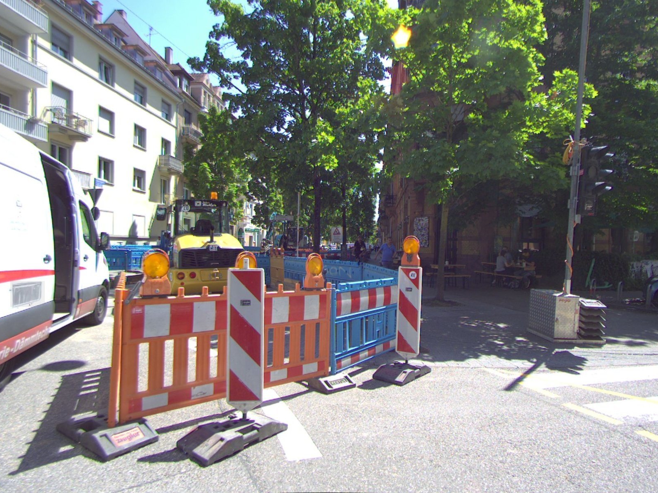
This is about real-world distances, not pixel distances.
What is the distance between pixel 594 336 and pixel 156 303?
8914 millimetres

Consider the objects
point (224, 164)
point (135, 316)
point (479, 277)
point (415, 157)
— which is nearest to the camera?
point (135, 316)

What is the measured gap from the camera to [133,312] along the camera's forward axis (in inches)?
320

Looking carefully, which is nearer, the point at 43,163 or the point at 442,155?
the point at 43,163

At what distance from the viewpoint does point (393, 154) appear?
9.35 m

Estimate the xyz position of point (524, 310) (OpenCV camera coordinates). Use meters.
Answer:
(4.54, 1.42, 9.40)

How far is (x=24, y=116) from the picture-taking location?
3790 mm

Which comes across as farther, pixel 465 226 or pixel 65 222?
pixel 465 226

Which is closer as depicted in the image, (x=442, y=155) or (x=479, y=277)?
(x=442, y=155)

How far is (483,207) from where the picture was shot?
1476cm

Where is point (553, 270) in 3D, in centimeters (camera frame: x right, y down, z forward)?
(826, 85, 1491)

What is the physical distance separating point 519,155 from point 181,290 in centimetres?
746

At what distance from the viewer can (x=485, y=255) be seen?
17939 millimetres

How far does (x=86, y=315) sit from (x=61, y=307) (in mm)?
1789

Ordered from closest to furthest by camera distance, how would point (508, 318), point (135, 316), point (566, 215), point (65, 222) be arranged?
point (65, 222) < point (135, 316) < point (508, 318) < point (566, 215)

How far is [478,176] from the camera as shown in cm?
1022

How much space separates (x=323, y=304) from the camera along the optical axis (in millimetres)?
4271

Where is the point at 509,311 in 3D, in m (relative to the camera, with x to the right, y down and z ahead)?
(4.11, 1.42, 9.23)

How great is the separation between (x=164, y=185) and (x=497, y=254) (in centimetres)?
2785

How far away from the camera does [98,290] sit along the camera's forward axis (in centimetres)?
612

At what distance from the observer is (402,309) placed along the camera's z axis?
5.50 metres

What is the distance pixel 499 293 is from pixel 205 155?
1181 inches

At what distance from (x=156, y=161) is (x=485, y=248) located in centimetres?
2701
